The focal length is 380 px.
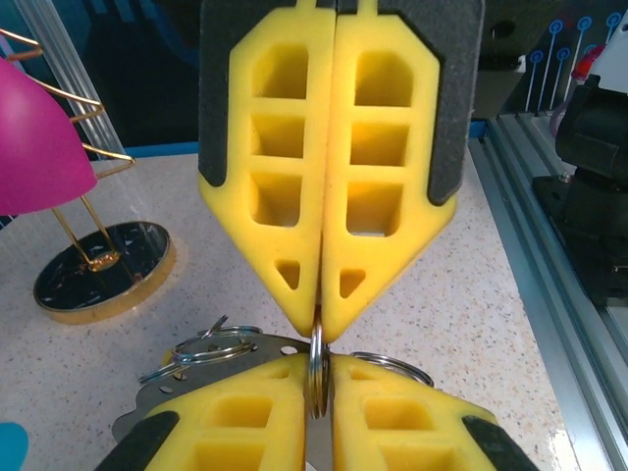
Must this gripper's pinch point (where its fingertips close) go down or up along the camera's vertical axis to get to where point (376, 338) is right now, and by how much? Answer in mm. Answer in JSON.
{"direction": "down", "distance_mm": 54}

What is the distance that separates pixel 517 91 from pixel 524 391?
1.659 feet

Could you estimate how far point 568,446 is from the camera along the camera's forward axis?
242 millimetres

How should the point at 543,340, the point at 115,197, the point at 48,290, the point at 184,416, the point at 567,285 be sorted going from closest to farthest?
1. the point at 184,416
2. the point at 543,340
3. the point at 567,285
4. the point at 48,290
5. the point at 115,197

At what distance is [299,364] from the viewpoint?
0.274 ft

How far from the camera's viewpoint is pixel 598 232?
0.361m

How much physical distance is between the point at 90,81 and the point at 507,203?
0.737 m

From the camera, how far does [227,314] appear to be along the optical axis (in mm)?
376

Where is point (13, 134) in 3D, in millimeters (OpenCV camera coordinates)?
(-214, -71, 269)

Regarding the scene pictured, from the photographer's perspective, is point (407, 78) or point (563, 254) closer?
point (407, 78)

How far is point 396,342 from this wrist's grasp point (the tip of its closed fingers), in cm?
24.6

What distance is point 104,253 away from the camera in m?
0.449

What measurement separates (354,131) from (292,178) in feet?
0.048

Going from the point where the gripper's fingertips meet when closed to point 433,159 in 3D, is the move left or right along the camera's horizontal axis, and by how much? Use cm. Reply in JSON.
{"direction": "right", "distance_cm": 2.1}

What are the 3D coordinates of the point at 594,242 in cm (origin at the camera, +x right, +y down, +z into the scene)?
(27.2, 0.8, 36.6)

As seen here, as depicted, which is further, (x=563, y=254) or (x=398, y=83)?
(x=563, y=254)

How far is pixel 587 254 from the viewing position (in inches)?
14.07

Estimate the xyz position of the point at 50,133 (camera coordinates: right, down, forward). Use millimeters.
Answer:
(-198, -76, 284)

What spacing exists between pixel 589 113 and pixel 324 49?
0.332 m

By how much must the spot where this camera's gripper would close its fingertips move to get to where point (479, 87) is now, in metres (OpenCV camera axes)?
(0.049, -0.079, 0.022)

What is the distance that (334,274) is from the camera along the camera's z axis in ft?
0.242

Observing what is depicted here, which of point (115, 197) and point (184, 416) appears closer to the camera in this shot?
point (184, 416)

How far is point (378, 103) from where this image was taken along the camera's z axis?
0.081 meters

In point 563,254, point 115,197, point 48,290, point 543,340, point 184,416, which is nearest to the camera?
point 184,416

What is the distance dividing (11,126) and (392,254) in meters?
0.311

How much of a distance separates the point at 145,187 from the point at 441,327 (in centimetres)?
50.2

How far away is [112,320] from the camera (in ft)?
1.292
